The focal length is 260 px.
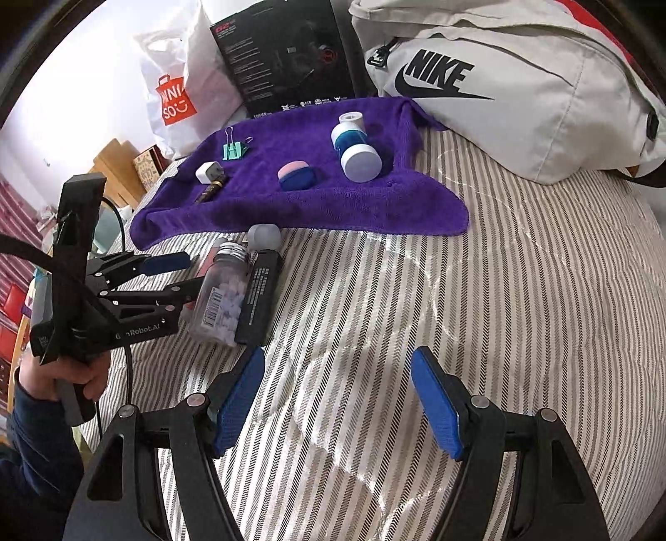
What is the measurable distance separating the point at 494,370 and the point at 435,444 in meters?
0.06

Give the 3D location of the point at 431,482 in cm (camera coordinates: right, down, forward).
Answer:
(5.2, 11.1, 10.4)

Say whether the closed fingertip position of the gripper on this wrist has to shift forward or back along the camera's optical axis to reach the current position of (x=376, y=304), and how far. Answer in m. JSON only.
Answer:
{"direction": "forward", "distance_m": 0.040}

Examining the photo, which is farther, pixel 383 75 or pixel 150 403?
pixel 383 75

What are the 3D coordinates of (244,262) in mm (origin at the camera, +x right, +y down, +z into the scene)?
(-78, -17, 201)

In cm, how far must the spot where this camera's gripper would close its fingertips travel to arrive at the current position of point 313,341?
4.1

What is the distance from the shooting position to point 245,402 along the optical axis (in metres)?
0.08

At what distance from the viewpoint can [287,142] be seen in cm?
31.3

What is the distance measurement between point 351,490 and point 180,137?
22.67 inches

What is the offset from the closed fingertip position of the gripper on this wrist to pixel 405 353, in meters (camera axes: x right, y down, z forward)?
(0.039, 0.006, 0.018)

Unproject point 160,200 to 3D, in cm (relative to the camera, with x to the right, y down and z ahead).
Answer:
(-25.0, -11.6, 28.2)

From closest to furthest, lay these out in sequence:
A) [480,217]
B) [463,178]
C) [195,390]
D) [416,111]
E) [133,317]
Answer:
[133,317]
[195,390]
[480,217]
[463,178]
[416,111]

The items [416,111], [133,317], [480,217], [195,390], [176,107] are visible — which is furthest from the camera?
[176,107]

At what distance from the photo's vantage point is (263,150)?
0.32 m

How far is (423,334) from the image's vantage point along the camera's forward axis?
0.15m

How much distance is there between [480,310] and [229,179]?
1.045 feet

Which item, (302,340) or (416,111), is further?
(416,111)

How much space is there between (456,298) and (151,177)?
3.201 feet

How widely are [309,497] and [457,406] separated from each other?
11.1cm

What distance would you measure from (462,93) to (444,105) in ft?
0.10

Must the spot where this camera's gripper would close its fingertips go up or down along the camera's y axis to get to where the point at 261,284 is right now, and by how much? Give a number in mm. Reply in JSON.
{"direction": "up", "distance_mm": 36}

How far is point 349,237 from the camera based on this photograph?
20.3cm

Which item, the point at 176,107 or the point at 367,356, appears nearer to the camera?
the point at 367,356

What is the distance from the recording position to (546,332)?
0.415 feet

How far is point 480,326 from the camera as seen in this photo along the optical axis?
0.14 m

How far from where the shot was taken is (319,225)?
0.684 feet

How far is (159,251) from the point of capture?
0.28 m
